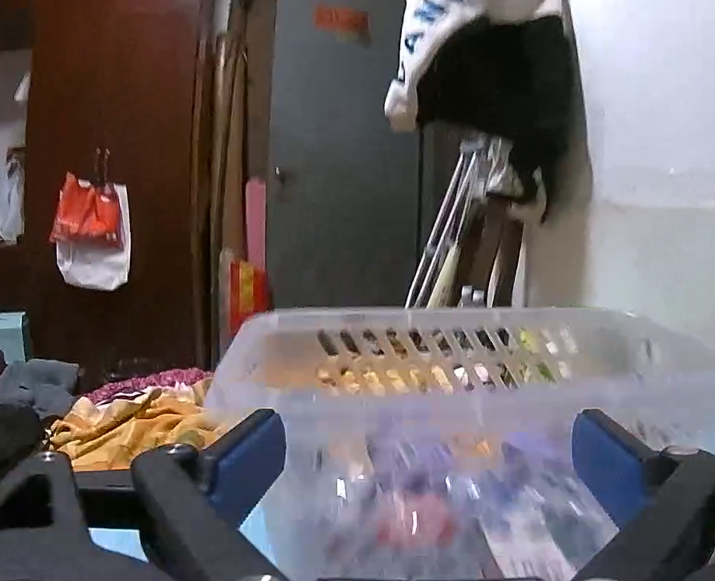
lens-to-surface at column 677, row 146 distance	3.3 ft.
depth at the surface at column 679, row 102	3.3 ft.
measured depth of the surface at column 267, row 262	9.1 ft.
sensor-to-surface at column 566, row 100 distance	4.5 ft.
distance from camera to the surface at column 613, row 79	4.0 ft.
